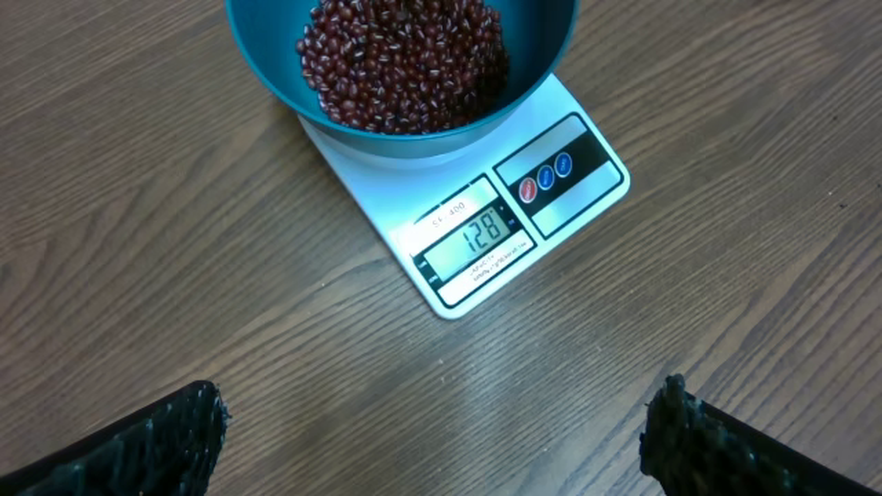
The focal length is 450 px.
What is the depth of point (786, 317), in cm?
28.4
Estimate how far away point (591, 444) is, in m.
0.266
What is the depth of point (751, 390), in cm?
27.4
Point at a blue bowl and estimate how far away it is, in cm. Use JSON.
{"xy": [268, 21], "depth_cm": 23.4}
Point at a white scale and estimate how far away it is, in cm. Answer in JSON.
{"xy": [473, 211], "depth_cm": 27.3}
